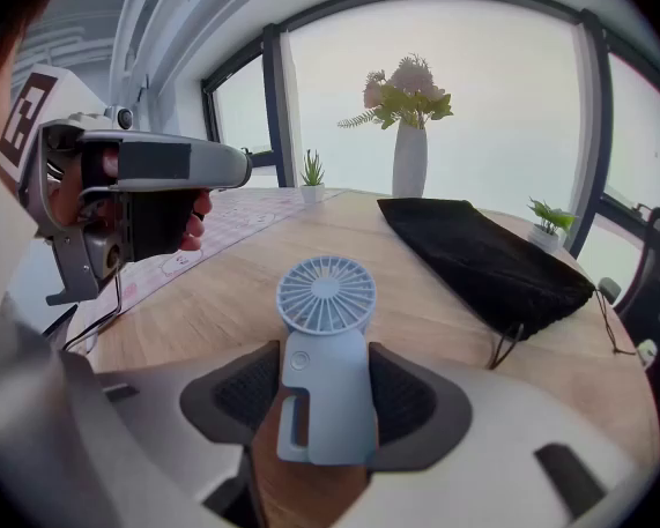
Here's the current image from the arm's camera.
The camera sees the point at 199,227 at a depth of 12 centimeters.
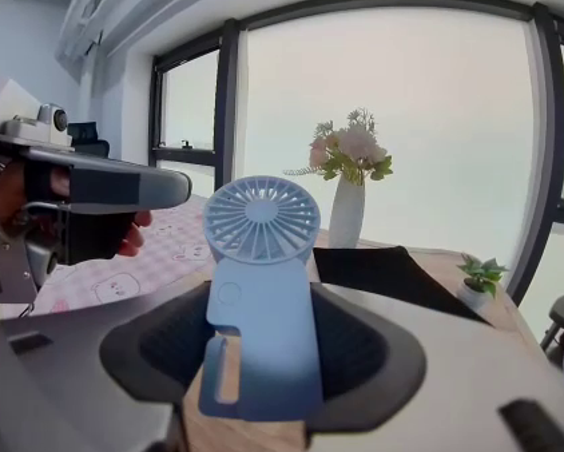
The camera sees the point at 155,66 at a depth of 123 centimeters.
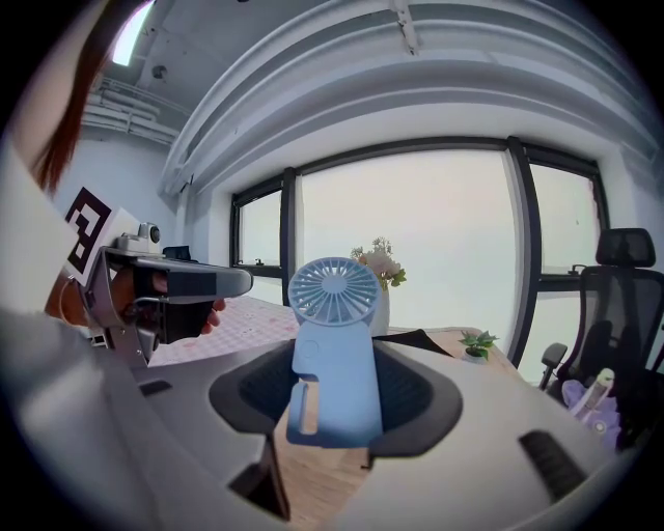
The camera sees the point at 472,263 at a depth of 76 centimeters.
